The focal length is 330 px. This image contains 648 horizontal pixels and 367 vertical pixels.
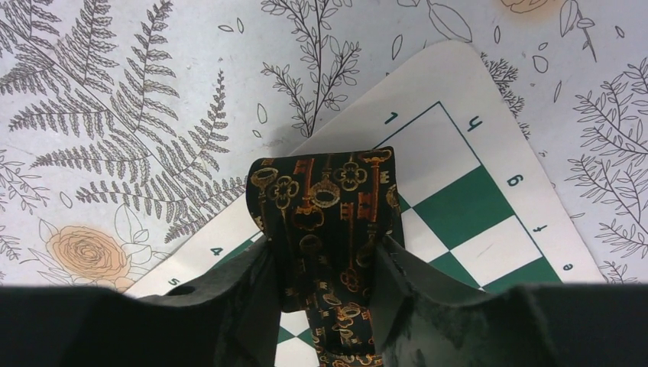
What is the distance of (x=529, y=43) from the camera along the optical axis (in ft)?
0.404

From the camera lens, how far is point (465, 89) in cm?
13.1

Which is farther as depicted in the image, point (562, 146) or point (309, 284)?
point (562, 146)

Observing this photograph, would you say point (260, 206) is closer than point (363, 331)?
Yes

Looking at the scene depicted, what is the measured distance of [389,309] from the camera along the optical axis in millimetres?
82

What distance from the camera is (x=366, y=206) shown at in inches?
4.33

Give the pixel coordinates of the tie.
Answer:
(329, 191)

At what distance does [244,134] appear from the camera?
0.142 metres

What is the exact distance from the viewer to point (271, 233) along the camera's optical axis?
11.7 cm

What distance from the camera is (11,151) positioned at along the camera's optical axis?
0.478 feet

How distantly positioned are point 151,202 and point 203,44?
3.22 inches

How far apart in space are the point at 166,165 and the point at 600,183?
203 mm

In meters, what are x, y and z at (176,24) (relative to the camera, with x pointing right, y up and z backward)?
(-0.055, 0.059, -0.119)

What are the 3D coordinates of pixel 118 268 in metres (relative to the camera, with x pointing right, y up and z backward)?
(-0.117, -0.046, -0.183)

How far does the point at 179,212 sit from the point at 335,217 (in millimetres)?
92

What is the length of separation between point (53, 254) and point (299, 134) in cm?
15.4

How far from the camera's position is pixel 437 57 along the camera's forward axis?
0.125 m

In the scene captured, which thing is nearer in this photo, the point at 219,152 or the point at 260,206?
the point at 260,206
